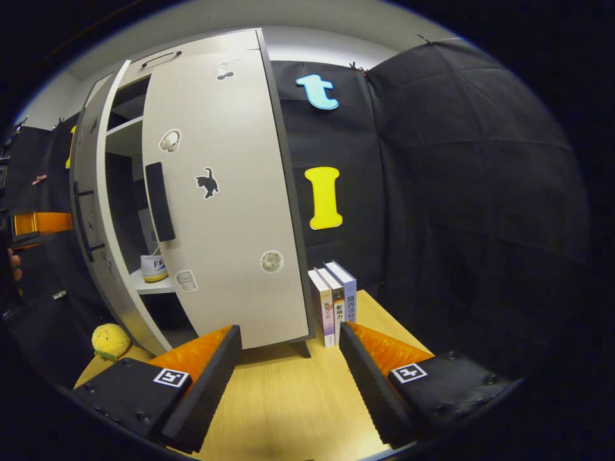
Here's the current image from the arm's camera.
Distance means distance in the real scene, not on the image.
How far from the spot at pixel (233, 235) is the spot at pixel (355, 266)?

About 797 mm apart.

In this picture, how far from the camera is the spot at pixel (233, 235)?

About 335 mm from the camera.

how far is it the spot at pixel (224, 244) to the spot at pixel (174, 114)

approx 298 mm

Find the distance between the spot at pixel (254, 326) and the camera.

It's 386 mm away.

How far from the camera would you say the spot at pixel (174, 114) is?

I'd say 253 mm.

